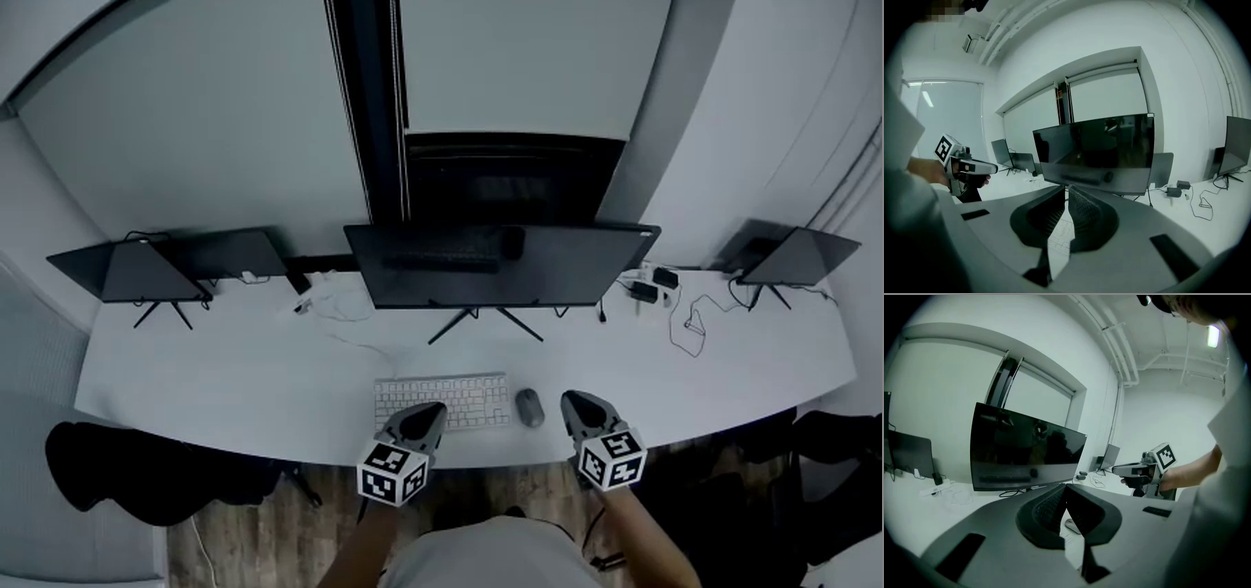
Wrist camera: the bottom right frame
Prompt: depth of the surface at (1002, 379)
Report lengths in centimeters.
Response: The depth is 54 cm.

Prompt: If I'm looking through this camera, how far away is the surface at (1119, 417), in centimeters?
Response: Somewhere near 168 cm.

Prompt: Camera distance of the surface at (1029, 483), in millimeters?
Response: That's 415 mm.

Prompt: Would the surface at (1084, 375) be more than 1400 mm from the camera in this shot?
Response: no

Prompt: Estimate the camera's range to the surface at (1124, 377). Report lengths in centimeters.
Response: 144 cm from the camera.

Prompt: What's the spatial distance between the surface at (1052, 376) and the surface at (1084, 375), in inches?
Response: It's about 15 in.

